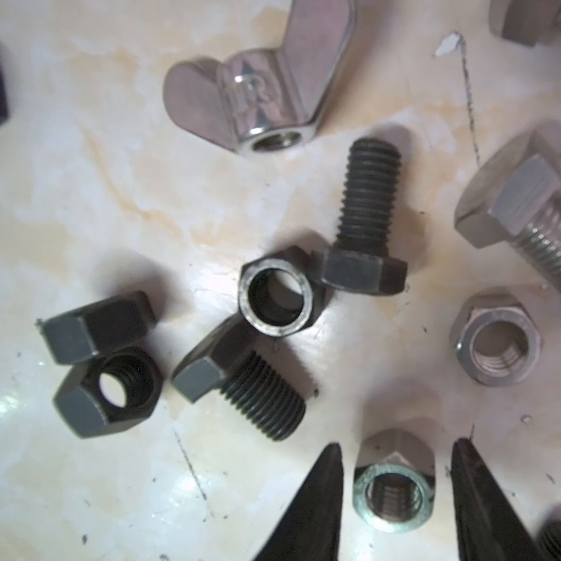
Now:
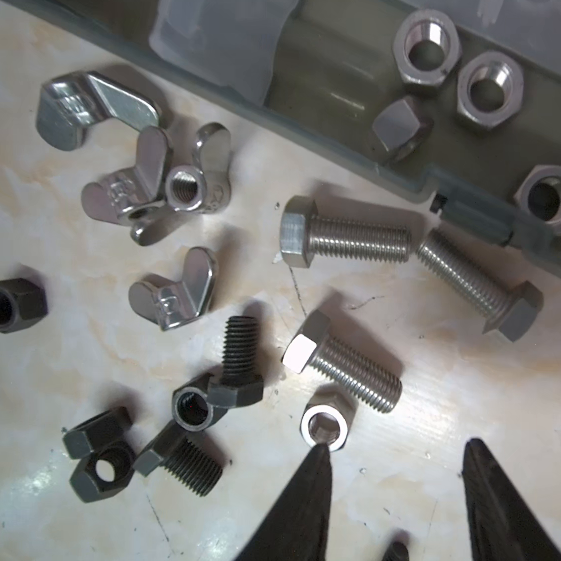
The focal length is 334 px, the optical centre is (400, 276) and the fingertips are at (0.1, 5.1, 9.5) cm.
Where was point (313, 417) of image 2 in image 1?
[489, 325]
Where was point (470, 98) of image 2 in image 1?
out of view
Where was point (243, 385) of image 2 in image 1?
[384, 257]
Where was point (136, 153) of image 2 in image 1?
out of view
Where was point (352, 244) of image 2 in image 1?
out of view
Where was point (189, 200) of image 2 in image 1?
out of view
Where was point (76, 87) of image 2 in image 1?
out of view
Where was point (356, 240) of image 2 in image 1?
out of view
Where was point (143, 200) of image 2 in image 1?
out of view
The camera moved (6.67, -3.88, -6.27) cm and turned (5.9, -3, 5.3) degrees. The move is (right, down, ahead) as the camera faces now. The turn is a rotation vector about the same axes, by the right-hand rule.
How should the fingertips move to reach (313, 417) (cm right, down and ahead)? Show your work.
In image 1: (489, 325)
Lens distortion: small
Without the rotation = (489, 325) rotated by (-5.9, 3, -5.3) degrees = (516, 352)
Disparity in x = 516 - 313 = 203 px
Pixels from centre = 516 - 400 = 116 px
Depth = (focal length · move right - pixels from centre · move ahead) / disparity = (334 · 6.67 - 116 · (-6.27)) / 203 = (2227.78 - (-727.32)) / 203 = 2955.1 / 203 = 14.6 cm
Right of the camera ≈ -3.8 cm
Down from the camera ≈ 5.8 cm
From the fingertips = (right, down, depth) - fingertips = (-3.8, 5.8, 14.6) - (0.1, 5.1, 9.5) = (-3.9, 0.7, 5.1) cm
Between the fingers? no
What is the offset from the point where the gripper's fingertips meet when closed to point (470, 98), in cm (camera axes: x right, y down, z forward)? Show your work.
In image 1: out of view, so can't triangulate
Depth by eye ≈ 12.6 cm
Right of the camera ≈ 2.7 cm
Down from the camera ≈ -6.3 cm
From the fingertips = (right, down, depth) - fingertips = (2.7, -6.3, 12.6) - (0.1, 5.1, 9.5) = (2.6, -11.4, 3.1) cm
Between the fingers? no
